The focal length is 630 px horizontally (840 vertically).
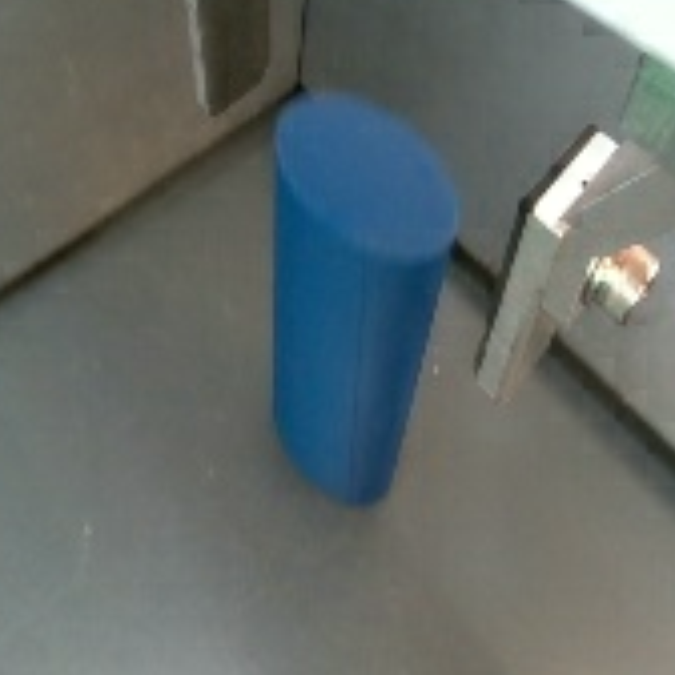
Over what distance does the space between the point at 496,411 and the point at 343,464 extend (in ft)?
0.254

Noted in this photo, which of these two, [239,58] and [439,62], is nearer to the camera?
[239,58]

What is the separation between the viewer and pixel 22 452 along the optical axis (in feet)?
0.739

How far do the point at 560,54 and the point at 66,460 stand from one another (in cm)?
22.8

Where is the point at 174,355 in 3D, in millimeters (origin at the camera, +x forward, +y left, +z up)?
(250, 65, -5)

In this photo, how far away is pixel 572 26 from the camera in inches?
10.15

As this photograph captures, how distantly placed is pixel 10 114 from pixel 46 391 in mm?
86

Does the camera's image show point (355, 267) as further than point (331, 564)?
No

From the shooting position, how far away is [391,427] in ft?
0.644

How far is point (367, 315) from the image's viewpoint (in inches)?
6.32

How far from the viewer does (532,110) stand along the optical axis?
265 mm

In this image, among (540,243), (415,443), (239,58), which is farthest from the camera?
(415,443)

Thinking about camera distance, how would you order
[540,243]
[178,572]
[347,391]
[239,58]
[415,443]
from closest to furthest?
[540,243] → [239,58] → [347,391] → [178,572] → [415,443]

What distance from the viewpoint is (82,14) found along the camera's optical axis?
25.9 cm

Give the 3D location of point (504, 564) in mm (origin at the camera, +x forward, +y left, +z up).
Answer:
(223, -58, -60)

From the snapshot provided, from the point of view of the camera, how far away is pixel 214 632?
7.99 inches

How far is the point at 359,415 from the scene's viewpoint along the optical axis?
18.7cm

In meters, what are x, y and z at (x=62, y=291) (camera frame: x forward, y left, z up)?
(0.260, 0.116, 0.015)

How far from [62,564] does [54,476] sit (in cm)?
2.6

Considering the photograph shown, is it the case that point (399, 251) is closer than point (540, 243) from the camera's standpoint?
No

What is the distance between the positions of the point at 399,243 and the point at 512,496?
0.116 metres

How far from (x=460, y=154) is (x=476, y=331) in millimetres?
59

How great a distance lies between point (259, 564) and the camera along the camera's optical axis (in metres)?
0.215
